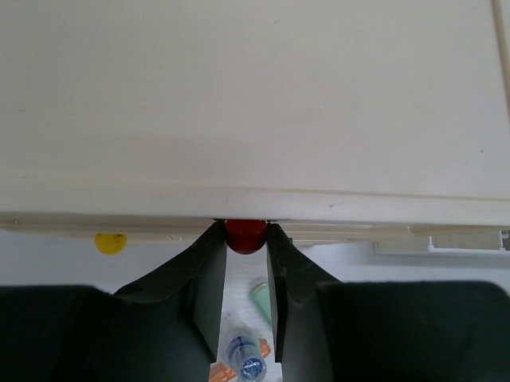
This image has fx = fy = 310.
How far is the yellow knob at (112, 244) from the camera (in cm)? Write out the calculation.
Physical span ≈ 1.9 cm
Edges: (95, 244), (126, 244)
Apparent span = 126 - 95 = 31 px
Distance = focal length * physical span / apparent span = 310 * 1.9 / 31 = 19.0 cm
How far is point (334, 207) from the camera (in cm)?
10.5
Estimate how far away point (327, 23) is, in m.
0.12
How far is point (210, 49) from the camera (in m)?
0.11
